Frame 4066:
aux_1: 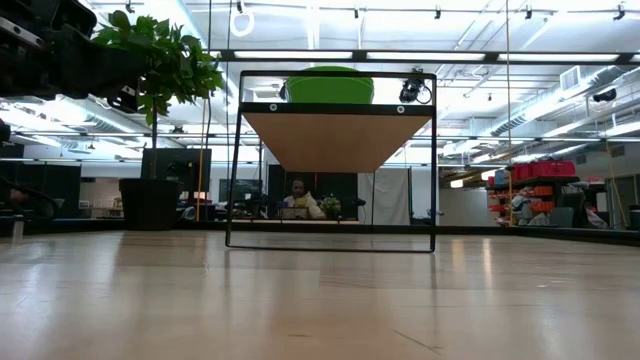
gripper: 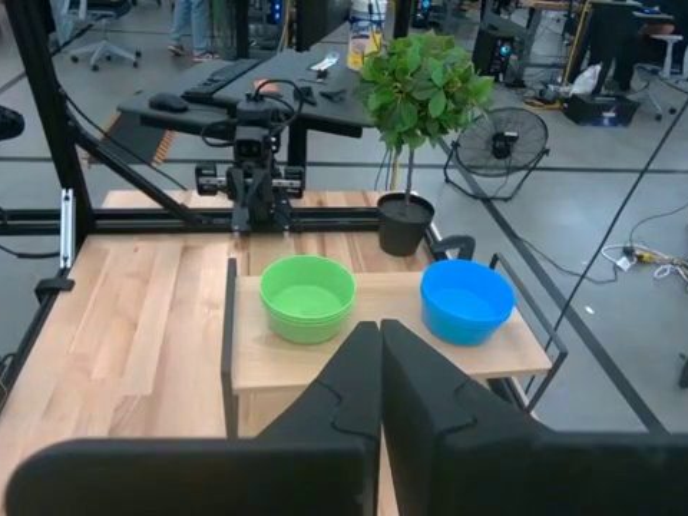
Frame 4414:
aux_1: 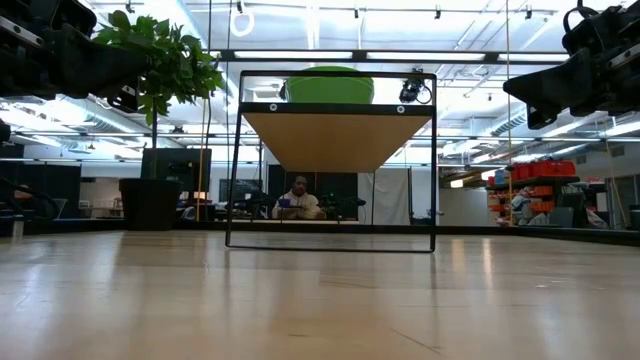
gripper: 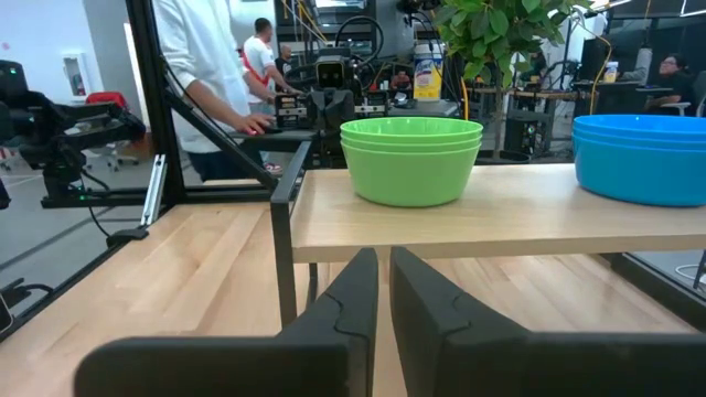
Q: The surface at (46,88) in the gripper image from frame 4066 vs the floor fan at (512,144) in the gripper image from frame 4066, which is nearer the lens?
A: surface at (46,88) in the gripper image from frame 4066
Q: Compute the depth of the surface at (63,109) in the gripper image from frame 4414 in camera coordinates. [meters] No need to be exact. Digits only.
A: 0.7
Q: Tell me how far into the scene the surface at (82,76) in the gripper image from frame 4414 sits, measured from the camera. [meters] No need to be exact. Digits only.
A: 4.5
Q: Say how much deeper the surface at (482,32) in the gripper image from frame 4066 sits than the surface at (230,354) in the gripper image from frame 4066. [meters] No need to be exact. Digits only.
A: 4.6
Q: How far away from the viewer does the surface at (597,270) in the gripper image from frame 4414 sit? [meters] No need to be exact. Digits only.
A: 0.5
